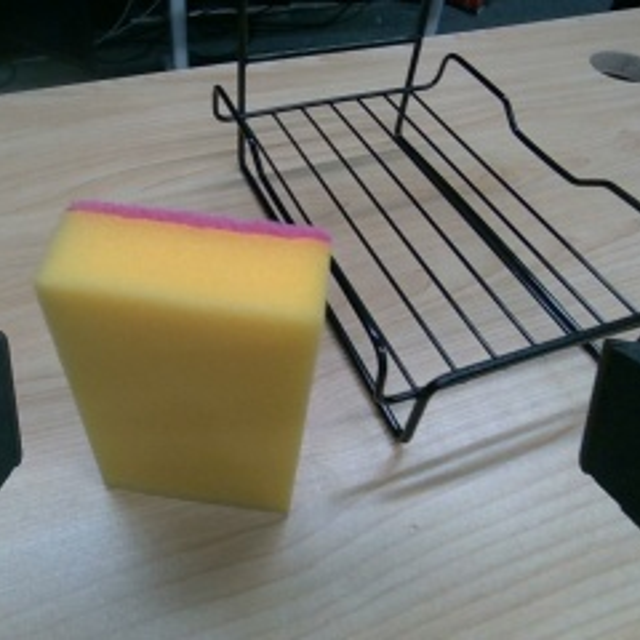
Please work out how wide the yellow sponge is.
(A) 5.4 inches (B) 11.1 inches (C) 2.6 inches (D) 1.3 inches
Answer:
(C) 2.6 inches
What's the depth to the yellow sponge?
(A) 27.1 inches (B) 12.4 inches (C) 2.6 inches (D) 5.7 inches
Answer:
(D) 5.7 inches
